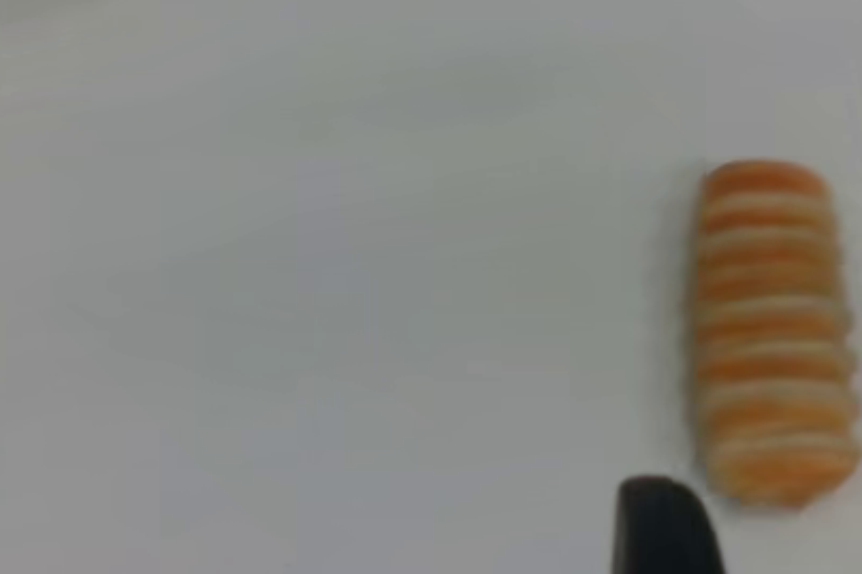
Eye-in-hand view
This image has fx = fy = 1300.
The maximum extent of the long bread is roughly 147 mm.
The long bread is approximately 62 mm in width.
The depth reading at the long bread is 510 mm.
